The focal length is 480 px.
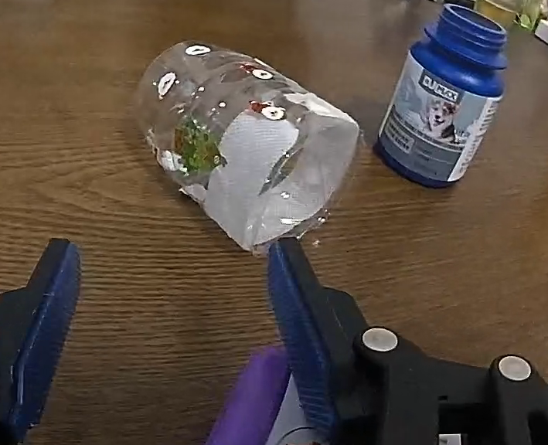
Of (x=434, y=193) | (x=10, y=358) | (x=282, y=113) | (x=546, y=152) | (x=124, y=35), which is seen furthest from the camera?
(x=546, y=152)

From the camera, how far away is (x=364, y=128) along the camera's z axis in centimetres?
31.6

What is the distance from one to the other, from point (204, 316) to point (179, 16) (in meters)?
0.31

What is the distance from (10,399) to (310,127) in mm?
148

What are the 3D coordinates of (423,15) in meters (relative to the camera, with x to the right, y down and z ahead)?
(0.220, -0.272, 0.599)

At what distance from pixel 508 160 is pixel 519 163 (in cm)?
1.2

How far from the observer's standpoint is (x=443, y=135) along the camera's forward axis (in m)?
0.25

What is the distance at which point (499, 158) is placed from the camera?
33.6 cm

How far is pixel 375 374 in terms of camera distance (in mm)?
77

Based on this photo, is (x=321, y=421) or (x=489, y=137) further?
(x=489, y=137)

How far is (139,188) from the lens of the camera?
219mm

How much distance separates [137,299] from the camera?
0.577ft

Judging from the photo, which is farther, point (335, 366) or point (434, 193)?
point (434, 193)

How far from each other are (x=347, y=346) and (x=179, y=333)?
102 millimetres

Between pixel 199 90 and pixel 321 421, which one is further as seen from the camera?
pixel 199 90

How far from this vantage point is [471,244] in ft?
0.82

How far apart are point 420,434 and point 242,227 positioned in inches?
5.39

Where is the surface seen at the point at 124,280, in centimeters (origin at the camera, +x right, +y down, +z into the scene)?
(-5.7, 2.4, 18.0)

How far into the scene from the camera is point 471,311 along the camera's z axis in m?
0.21

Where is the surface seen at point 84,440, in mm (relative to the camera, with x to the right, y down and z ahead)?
(-54, 72, 131)

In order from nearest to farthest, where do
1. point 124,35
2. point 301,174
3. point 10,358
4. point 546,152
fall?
point 10,358
point 301,174
point 124,35
point 546,152

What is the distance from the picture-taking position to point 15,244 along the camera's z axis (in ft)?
0.57

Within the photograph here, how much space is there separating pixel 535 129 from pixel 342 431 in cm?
42.2
